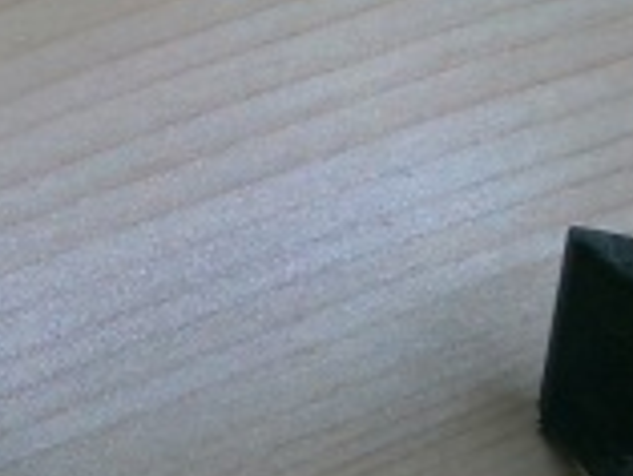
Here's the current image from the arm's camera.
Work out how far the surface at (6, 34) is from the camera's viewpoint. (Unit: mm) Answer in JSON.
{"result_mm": 123}
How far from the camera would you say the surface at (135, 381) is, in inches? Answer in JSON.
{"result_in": 4.0}
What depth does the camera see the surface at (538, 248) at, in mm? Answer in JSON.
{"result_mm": 121}
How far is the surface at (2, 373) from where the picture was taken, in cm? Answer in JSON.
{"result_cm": 9.9}
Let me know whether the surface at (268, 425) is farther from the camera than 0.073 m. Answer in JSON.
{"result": true}
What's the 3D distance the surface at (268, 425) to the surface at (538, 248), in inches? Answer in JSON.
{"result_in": 1.7}
